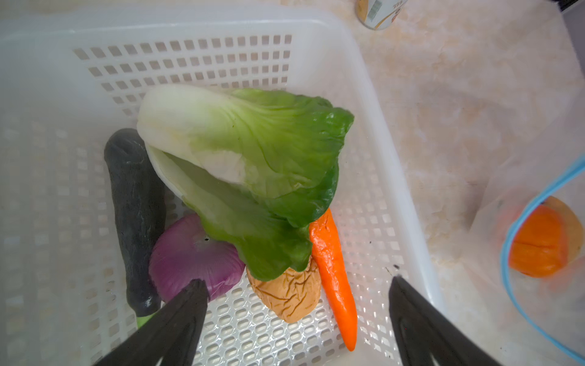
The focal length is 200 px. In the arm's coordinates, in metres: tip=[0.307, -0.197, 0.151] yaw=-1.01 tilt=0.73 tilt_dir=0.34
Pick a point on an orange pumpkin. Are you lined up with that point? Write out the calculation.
Orange pumpkin: at (538, 244)
Where the gripper would land if lowered straight down: (278, 269)
Offset right in the image: about 0.268 m
Offset up in the image: about 0.010 m
Image right, in the arm's axes = (cos(yaw), sin(yaw)) = (cos(-1.01), sin(-1.01)) = (0.532, -0.847)
Image up, in the arm's axes = (-sin(yaw), cos(yaw)) = (0.847, 0.532)
Move = offset right * image right + offset up * image up = 0.268 * (0.532, -0.847) + 0.010 * (0.847, 0.532) = (0.151, -0.222) m
Goal = tip + move = (0.307, -0.197) + (0.151, -0.222) = (0.458, -0.419) m
Distance to move = sqrt(0.151^2 + (-0.222)^2) = 0.268 m
Lined up (within 0.02 m)? 0.268 >= 0.02, so no
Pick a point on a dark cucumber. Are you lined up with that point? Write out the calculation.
Dark cucumber: at (136, 206)
Where the gripper would land if lowered straight down: (278, 269)
Offset right in the image: about -0.120 m
Offset up in the image: about 0.046 m
Image right, in the arm's axes = (cos(yaw), sin(yaw)) = (cos(-1.01), sin(-1.01)) = (0.532, -0.847)
Image up, in the arm's axes = (-sin(yaw), cos(yaw)) = (0.847, 0.532)
Move = offset right * image right + offset up * image up = -0.120 * (0.532, -0.847) + 0.046 * (0.847, 0.532) = (-0.025, 0.126) m
Goal = tip + move = (0.307, -0.197) + (-0.025, 0.126) = (0.282, -0.071) m
Distance to move = sqrt((-0.025)^2 + 0.126^2) = 0.128 m
Lined up (within 0.02 m)? 0.128 >= 0.02, so no
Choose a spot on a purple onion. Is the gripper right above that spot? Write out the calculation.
Purple onion: at (189, 256)
Where the gripper would land if lowered straight down: (278, 269)
Offset right in the image: about -0.065 m
Offset up in the image: about 0.009 m
Image right, in the arm's axes = (cos(yaw), sin(yaw)) = (cos(-1.01), sin(-1.01)) = (0.532, -0.847)
Image up, in the arm's axes = (-sin(yaw), cos(yaw)) = (0.847, 0.532)
Move = offset right * image right + offset up * image up = -0.065 * (0.532, -0.847) + 0.009 * (0.847, 0.532) = (-0.027, 0.060) m
Goal = tip + move = (0.307, -0.197) + (-0.027, 0.060) = (0.280, -0.137) m
Distance to move = sqrt((-0.027)^2 + 0.060^2) = 0.066 m
Lined up (within 0.02 m)? 0.066 >= 0.02, so no
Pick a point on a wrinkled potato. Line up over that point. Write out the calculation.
Wrinkled potato: at (291, 294)
Where the gripper would land if lowered straight down: (278, 269)
Offset right in the image: about 0.014 m
Offset up in the image: about -0.024 m
Image right, in the arm's axes = (cos(yaw), sin(yaw)) = (cos(-1.01), sin(-1.01)) = (0.532, -0.847)
Image up, in the arm's axes = (-sin(yaw), cos(yaw)) = (0.847, 0.532)
Move = offset right * image right + offset up * image up = 0.014 * (0.532, -0.847) + (-0.024) * (0.847, 0.532) = (-0.013, -0.025) m
Goal = tip + move = (0.307, -0.197) + (-0.013, -0.025) = (0.294, -0.222) m
Distance to move = sqrt((-0.013)^2 + (-0.025)^2) = 0.028 m
Lined up before moving (within 0.02 m)? 0.028 >= 0.02, so no
